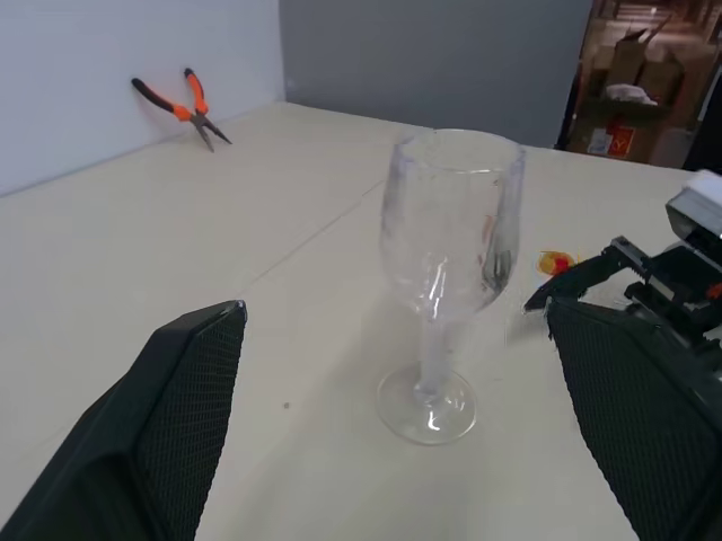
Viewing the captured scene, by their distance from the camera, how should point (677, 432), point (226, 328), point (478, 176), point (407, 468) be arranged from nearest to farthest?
point (677, 432) < point (226, 328) < point (478, 176) < point (407, 468)

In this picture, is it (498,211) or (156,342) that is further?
(498,211)

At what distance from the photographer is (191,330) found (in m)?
0.076

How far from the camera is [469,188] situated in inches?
7.28

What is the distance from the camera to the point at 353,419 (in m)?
0.295

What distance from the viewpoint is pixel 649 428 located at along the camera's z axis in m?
0.070

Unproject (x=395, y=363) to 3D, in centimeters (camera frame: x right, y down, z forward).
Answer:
(2.5, 6.9, 33.5)

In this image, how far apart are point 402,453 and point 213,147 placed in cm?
59.7

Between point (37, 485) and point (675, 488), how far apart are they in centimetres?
8.7

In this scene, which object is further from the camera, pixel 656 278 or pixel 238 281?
pixel 238 281

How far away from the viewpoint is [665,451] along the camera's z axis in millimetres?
66

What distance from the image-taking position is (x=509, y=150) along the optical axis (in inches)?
8.11

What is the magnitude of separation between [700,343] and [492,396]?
0.129 m

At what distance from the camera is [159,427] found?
0.062 metres

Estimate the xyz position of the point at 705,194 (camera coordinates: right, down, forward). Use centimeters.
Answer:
(19.1, -4.3, 24.5)

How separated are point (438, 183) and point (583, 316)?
0.109 metres

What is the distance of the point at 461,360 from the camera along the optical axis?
0.339m

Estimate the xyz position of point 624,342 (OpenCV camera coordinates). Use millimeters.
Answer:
(45, 12, 77)

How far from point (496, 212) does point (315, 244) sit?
0.300 m

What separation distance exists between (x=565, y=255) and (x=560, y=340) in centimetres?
38.8

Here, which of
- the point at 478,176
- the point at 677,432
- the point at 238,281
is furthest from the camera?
the point at 238,281

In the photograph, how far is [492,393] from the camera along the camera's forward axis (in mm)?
313

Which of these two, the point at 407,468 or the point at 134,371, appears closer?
the point at 134,371
